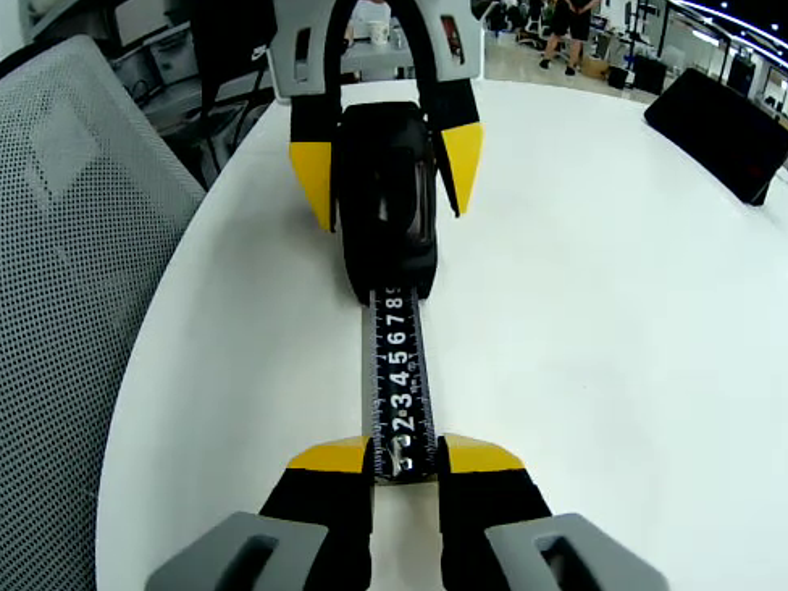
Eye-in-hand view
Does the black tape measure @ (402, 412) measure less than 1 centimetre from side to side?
No
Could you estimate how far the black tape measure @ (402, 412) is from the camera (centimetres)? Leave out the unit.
12.6
